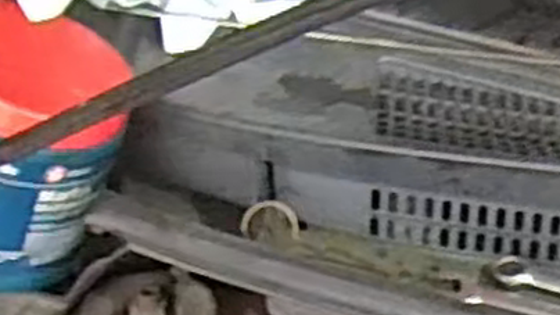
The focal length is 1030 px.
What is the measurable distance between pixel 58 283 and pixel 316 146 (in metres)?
0.141

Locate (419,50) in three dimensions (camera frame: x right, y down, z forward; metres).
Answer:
(0.078, -0.060, 0.576)

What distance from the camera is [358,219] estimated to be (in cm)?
52.5

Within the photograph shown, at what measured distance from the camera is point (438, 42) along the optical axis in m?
0.578

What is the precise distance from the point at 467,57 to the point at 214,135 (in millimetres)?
147

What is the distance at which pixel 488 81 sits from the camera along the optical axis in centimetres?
56.0

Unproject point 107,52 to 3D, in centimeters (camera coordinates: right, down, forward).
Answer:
(-8.2, -5.0, 51.1)

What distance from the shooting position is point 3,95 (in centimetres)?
45.8

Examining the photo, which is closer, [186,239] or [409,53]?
[186,239]

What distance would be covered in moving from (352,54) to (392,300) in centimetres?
16.8

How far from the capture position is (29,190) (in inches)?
18.99

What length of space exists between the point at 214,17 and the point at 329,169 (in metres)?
0.123

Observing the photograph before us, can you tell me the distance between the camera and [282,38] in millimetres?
572

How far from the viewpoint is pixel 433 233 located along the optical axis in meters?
0.516

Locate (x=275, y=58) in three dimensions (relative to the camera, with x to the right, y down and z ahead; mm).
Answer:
(-2, -53, 566)

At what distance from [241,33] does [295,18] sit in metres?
0.034

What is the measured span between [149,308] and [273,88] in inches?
5.31

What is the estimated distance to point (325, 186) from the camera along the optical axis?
0.527 metres

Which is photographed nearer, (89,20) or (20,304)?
(20,304)

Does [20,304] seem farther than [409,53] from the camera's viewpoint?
No

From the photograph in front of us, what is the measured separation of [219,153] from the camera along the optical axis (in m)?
0.553
